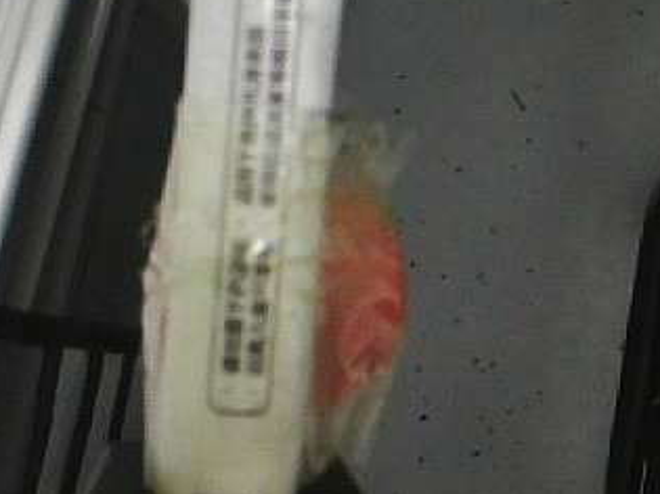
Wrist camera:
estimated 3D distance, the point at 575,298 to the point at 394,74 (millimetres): 295
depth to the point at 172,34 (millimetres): 468
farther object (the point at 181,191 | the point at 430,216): point at 430,216
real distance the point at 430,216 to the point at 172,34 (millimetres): 639
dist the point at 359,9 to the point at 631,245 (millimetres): 373
